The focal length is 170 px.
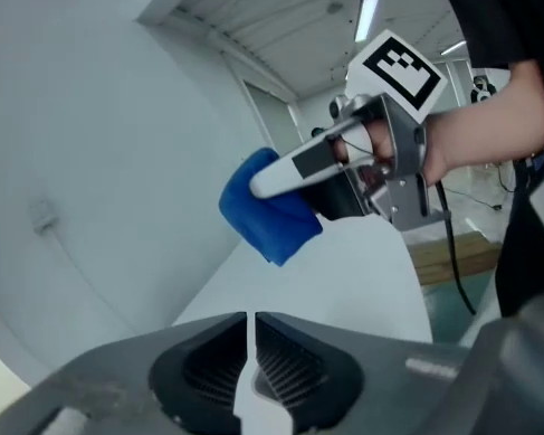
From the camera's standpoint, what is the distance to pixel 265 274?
20.25 inches

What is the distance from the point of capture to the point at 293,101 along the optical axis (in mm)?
4177

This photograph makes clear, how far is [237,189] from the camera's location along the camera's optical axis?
0.16 m

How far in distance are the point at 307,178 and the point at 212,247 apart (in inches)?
29.80

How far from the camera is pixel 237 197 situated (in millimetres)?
160

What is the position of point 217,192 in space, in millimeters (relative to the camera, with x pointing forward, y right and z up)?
(910, -304, 141)

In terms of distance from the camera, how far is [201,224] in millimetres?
763

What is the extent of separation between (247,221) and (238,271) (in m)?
0.48

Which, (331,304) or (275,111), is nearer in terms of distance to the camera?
(331,304)

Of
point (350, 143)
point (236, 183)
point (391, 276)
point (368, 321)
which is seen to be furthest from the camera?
point (391, 276)

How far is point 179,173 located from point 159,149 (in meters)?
0.14

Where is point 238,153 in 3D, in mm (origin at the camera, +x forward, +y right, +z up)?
(1202, -241, 477)

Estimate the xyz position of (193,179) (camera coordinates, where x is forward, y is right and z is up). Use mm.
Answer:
(776, -384, 194)

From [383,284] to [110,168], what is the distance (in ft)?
2.82

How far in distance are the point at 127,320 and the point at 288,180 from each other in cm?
64.6

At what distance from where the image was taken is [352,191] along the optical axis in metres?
0.16

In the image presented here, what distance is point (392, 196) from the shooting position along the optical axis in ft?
0.42

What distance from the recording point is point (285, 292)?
41.5 centimetres

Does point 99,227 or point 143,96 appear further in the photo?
point 143,96

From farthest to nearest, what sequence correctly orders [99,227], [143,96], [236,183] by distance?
[143,96]
[99,227]
[236,183]

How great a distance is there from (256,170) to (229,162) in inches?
39.65

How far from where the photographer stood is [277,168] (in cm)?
13.7
